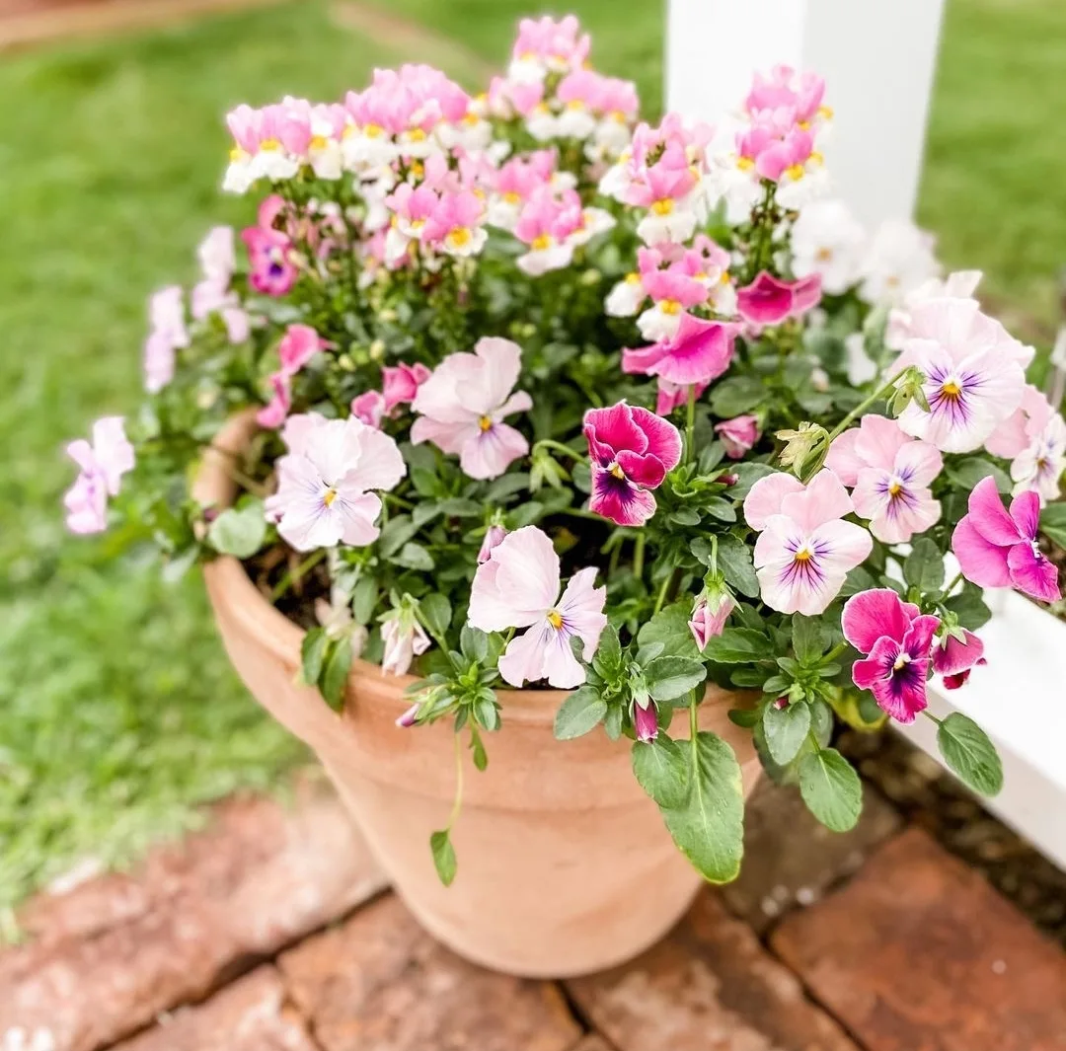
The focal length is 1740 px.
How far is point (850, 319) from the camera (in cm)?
85.2
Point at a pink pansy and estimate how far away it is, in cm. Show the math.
Pixel: (536, 609)
Edges: (504, 539), (574, 686)
Size in pixels = √((574 − 504)² + (686 − 539)²) = 163 px
Physical size ≈ 6.1 cm
Distance from the camera = focal length × physical size / size in pixels = 1740 × 6.1 / 163 = 65.1 cm
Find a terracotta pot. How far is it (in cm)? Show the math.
Pixel: (516, 814)
Edges: (204, 575), (661, 934)
Size in pixels = √((661 − 204)² + (934 − 575)²) = 581 px
Physical size ≈ 26.3 cm
Distance from the camera = focal length × physical size / size in pixels = 1740 × 26.3 / 581 = 78.8 cm
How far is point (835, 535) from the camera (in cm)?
61.7
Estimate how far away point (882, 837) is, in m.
0.977
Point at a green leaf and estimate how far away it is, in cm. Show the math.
Pixel: (710, 810)
Edges: (707, 732), (712, 881)
Size in pixels = √((712 − 707)² + (881 − 732)²) = 149 px
Physical size ≈ 5.6 cm
Distance from the camera = focal length × physical size / size in pixels = 1740 × 5.6 / 149 = 65.4 cm
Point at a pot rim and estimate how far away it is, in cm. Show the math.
Pixel: (290, 631)
Edges: (191, 490), (733, 704)
Size in pixels = √((733 − 191)² + (704 − 490)²) = 583 px
Physical size ≈ 25.4 cm
Distance from the camera = focal length × physical size / size in pixels = 1740 × 25.4 / 583 = 75.8 cm
